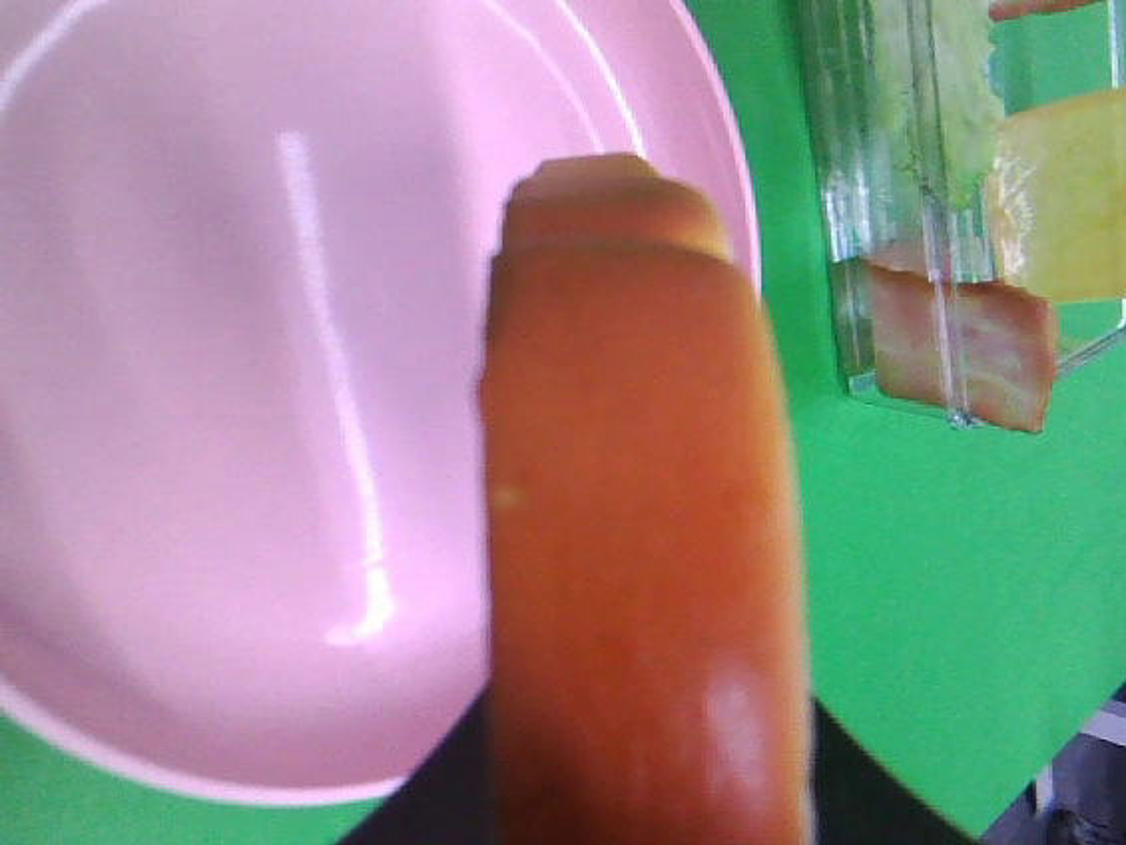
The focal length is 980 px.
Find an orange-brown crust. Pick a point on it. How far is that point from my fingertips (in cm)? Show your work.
Where the fingertips would meet: at (633, 693), depth ≈ 12.1 cm
Orange-brown crust: at (642, 600), depth ≈ 6.0 cm
Ahead = object depth − fingertip depth = 6.0 − 12.1 = -6.1 cm
Right of the fingertips ≈ 0.1 cm
Down from the fingertips ≈ -2.2 cm
Total distance = √(ahead² + right² + down²) = √((-6.1)² + 0.1² + (-2.2)²) = 6.5 cm
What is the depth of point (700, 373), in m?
0.063
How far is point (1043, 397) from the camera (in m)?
0.285
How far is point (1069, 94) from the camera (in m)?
0.390
